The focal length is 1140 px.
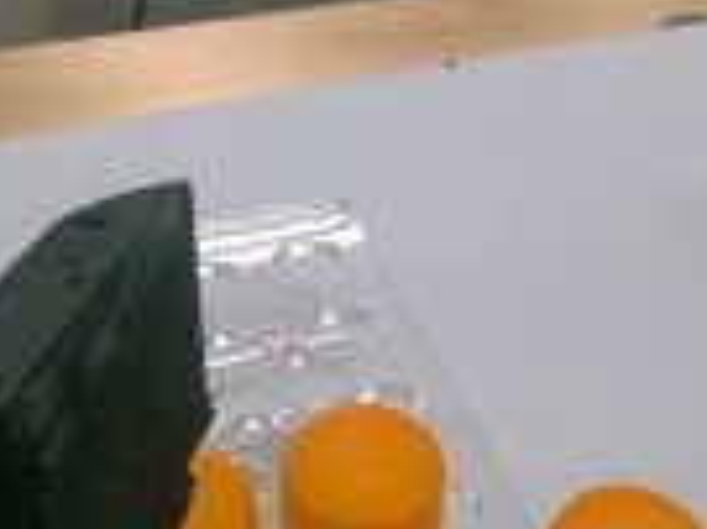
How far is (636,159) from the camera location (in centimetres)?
41.5

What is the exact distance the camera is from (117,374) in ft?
0.268

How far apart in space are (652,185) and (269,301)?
0.669 ft

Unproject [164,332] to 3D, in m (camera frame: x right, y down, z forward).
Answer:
(-0.015, 0.005, 0.092)

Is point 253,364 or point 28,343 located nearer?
point 28,343

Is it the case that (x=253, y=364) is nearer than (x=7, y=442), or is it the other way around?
(x=7, y=442)

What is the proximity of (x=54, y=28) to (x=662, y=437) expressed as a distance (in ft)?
5.045

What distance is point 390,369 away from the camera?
232mm

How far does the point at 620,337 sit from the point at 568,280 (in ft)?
0.098

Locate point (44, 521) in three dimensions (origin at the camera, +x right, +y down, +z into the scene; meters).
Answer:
(-0.019, 0.016, 0.072)

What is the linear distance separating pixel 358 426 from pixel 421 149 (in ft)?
0.910

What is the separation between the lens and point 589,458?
304 mm

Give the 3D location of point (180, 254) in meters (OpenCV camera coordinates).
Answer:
(-0.014, -0.001, 0.096)

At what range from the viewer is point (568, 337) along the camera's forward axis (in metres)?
0.340

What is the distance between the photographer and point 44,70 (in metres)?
0.493

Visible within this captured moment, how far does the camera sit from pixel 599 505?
13.9 centimetres

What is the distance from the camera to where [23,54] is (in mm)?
500

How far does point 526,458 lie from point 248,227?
0.101m

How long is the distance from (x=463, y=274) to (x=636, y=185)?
0.084m

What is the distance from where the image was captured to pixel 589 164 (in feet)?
1.352
